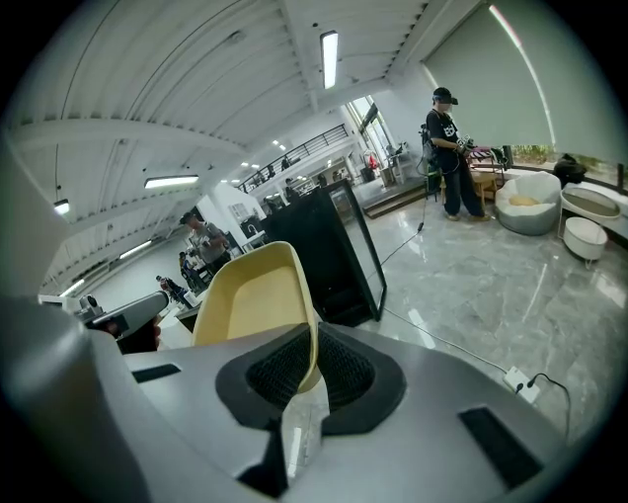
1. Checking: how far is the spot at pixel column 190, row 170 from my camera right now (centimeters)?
Depth: 235.5 cm.
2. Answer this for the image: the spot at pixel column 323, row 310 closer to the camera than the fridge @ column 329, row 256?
No
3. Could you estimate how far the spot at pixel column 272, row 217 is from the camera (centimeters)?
About 78.6 cm.
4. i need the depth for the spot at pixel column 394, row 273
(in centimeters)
That's 142.4 cm.
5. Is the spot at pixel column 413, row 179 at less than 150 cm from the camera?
No
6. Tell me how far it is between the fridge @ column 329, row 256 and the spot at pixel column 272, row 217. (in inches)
They're about 17.8 in apart.
